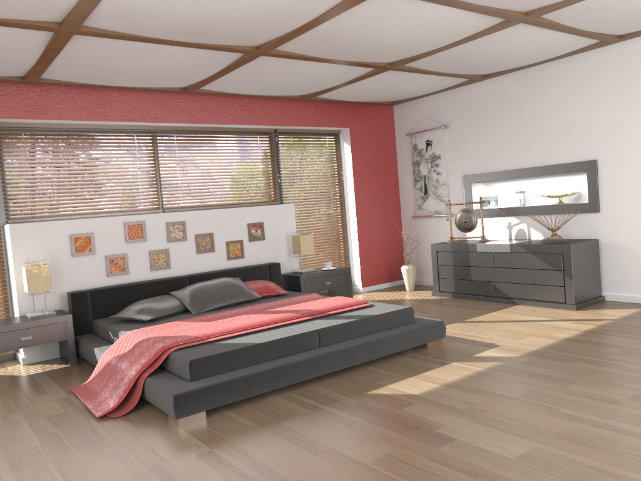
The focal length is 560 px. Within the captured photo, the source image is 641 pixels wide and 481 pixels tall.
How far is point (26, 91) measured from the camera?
15.9 feet

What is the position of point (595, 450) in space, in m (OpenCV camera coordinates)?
(1.17, 0.89, 2.36)

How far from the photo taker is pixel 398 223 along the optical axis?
7.51m

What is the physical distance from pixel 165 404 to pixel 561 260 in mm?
3797

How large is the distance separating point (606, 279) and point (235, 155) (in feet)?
13.3

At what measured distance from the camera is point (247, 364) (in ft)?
11.2

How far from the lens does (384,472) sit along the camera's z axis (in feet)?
7.61

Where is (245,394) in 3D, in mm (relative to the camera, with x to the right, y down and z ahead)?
(-436, 899, 3234)

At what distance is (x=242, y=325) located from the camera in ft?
12.6

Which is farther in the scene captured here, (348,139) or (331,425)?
(348,139)

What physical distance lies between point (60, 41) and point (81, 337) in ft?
7.93

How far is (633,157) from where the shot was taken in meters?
5.08

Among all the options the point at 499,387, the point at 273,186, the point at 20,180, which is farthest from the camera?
the point at 273,186

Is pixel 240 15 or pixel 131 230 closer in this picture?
pixel 240 15

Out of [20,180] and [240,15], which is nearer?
[240,15]

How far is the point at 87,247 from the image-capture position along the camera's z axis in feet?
16.5

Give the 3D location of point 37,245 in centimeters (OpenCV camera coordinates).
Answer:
(-244, 5, 480)

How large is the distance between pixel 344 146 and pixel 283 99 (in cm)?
123

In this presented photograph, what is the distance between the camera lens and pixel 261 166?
21.2ft

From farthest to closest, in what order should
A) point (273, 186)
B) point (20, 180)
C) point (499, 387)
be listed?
point (273, 186) → point (20, 180) → point (499, 387)

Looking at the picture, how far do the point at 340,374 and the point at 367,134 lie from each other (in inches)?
164

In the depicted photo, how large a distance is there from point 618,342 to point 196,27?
11.8 ft

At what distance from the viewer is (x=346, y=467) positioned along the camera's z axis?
2390 millimetres
